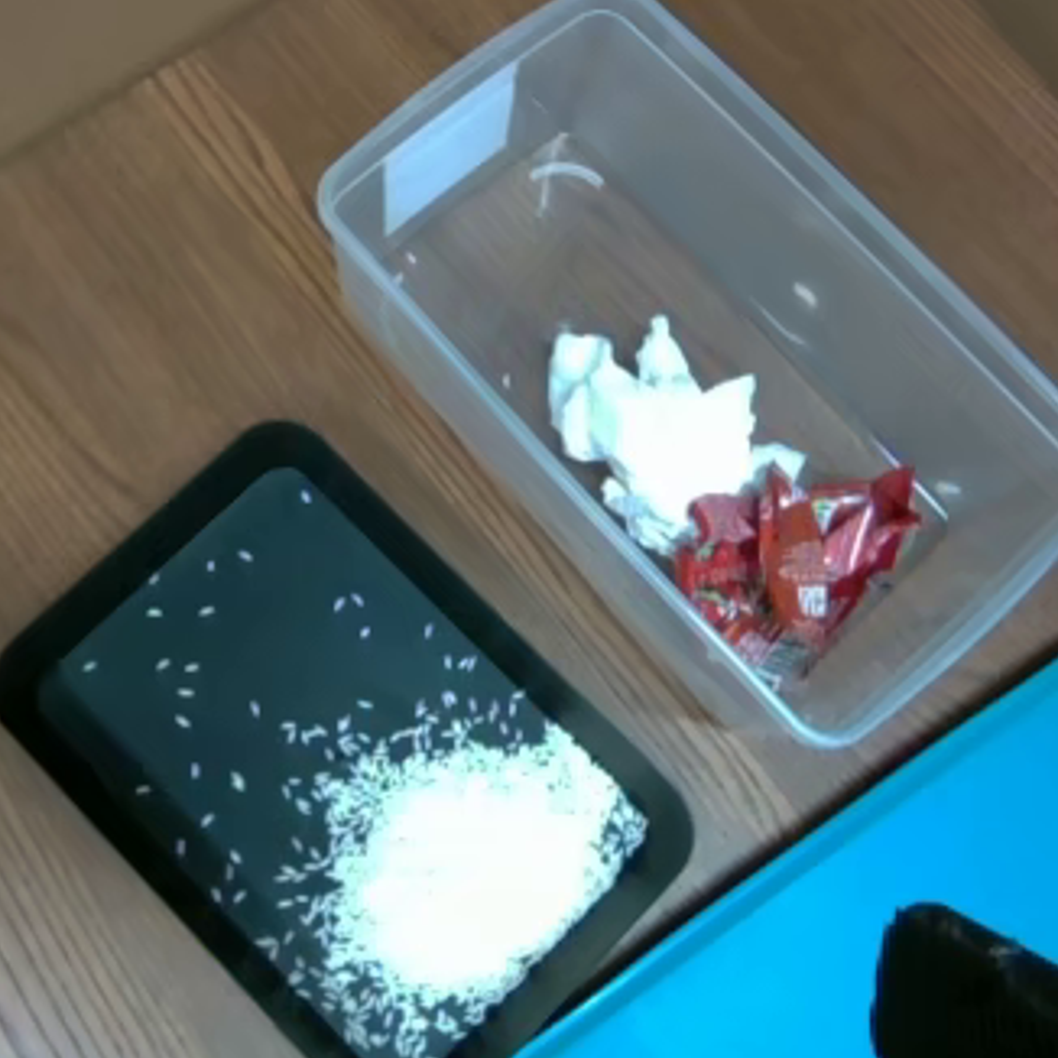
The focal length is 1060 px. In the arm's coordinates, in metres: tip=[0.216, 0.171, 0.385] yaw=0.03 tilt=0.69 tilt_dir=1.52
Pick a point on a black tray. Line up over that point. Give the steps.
Black tray: pixel (316, 653)
Going straight down, the gripper lands at: (323, 841)
Gap right in the picture ≈ -0.005 m
Gap up in the picture ≈ 0.085 m
Picture right, in the arm's axes = (cos(yaw), sin(yaw)) = (cos(0.03), sin(0.03)) = (1.000, 0.030)
Picture up, in the arm's axes = (-sin(yaw), cos(yaw)) = (-0.030, 1.000)
Move = gap right * picture right + gap up * picture up = -0.005 * (1.000, 0.030) + 0.085 * (-0.030, 1.000) = (-0.008, 0.085) m
Target = tip + move = (0.216, 0.171) + (-0.008, 0.085) = (0.208, 0.256) m
Distance to move = sqrt((-0.008)^2 + 0.085^2) = 0.085 m
Lined up to begin with (within 0.02 m)? 0.085 >= 0.02, so no
